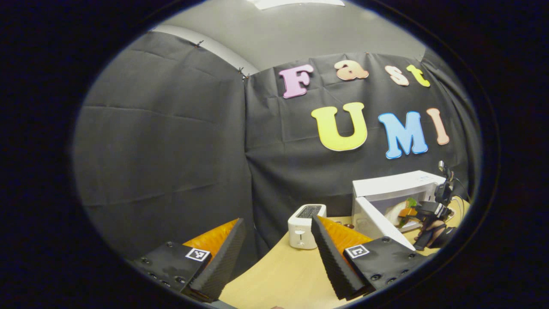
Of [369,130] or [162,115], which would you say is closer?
[162,115]

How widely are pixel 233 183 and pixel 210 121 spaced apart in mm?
445

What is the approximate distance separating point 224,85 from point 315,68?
0.77 metres

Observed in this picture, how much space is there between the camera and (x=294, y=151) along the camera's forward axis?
2.846ft

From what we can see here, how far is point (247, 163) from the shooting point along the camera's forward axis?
964 millimetres

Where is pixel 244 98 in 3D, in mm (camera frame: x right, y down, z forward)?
(-270, -591, 1094)

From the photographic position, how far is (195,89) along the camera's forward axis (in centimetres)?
63.1

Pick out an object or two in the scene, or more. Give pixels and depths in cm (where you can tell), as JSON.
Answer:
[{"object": "toaster", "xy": [305, 220], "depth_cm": 47.7}, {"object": "desk", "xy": [279, 275]}]

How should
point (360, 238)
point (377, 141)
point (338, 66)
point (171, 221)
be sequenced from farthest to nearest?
1. point (338, 66)
2. point (377, 141)
3. point (171, 221)
4. point (360, 238)

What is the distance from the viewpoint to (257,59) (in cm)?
202.5

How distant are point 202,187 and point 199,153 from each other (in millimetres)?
195

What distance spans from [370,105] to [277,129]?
0.69 m

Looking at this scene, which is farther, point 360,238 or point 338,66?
point 338,66

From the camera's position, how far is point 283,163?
2.936ft

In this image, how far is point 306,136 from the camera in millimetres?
852

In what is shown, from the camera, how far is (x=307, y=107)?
0.89 metres

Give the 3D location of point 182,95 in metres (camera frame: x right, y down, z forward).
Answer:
(-0.506, -0.383, 0.545)

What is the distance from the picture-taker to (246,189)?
893 mm
